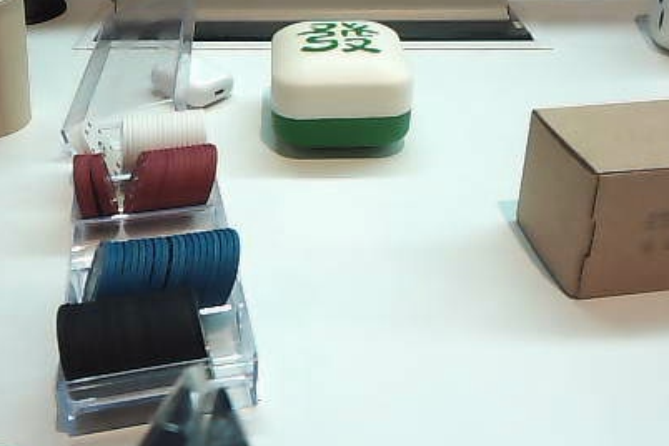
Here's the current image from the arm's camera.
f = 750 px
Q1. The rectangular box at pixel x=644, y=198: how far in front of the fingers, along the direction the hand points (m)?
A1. 0.208

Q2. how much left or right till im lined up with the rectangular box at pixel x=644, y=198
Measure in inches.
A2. 6.7 right

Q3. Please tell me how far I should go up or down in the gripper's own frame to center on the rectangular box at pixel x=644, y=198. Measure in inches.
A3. 4.4 down

